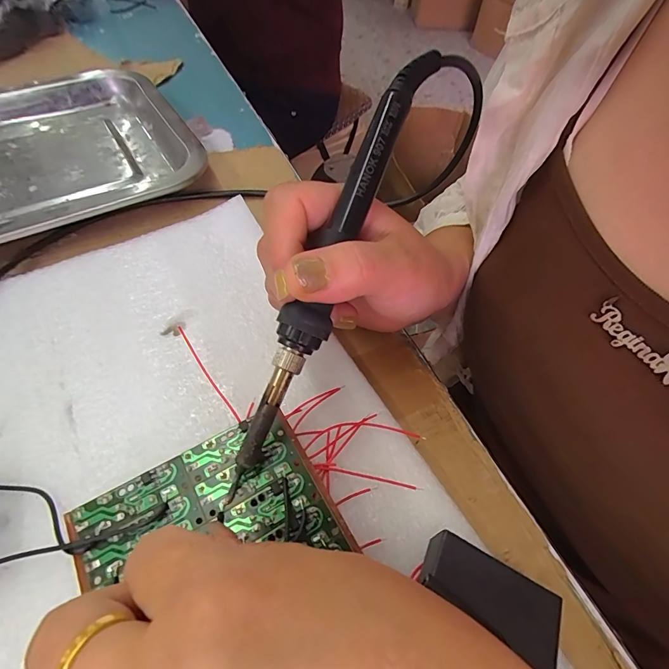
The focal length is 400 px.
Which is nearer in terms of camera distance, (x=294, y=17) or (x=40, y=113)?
(x=40, y=113)

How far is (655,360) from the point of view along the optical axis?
0.163m

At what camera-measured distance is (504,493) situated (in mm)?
193

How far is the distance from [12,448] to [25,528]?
39 mm

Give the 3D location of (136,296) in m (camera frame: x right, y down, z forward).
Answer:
(-0.119, -0.023, 0.239)

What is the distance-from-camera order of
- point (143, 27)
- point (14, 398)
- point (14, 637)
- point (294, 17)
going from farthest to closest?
point (294, 17)
point (143, 27)
point (14, 398)
point (14, 637)

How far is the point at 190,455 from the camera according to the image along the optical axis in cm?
17.4

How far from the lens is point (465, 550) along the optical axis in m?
0.151

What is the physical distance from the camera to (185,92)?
442 mm

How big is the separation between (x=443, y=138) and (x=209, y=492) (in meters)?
1.380

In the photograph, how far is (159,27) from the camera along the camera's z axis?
58.1 centimetres

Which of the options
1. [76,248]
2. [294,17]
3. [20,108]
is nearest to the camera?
[76,248]

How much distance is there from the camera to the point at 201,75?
0.457 metres

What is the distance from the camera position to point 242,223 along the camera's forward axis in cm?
27.2

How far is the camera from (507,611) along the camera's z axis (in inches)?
5.39

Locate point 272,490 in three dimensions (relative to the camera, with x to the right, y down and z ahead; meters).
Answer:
(-0.026, 0.066, 0.168)

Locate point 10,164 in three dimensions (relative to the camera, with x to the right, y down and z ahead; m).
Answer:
(-0.262, -0.138, 0.321)

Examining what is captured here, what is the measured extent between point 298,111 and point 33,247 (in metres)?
0.772

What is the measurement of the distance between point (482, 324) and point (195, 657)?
0.724ft

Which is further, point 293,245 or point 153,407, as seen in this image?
point 153,407

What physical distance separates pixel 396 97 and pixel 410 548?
0.633 feet

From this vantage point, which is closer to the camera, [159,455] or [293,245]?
[293,245]

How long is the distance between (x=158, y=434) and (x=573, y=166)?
249 mm
